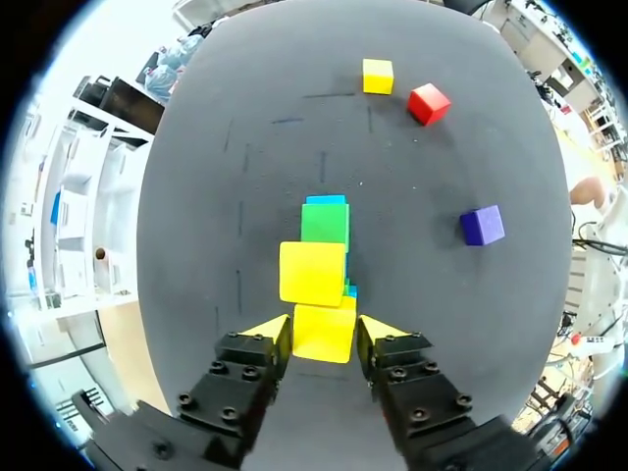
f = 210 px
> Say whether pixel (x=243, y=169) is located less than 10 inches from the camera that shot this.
Yes
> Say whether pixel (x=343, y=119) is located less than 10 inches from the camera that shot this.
Yes
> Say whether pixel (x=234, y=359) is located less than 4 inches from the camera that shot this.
Yes
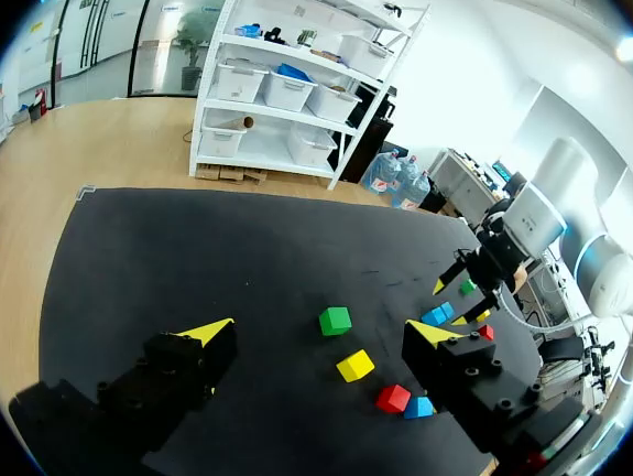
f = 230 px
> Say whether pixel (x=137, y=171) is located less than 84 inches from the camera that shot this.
Yes
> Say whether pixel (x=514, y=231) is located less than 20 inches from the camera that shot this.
Yes
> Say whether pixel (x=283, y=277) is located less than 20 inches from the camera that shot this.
Yes
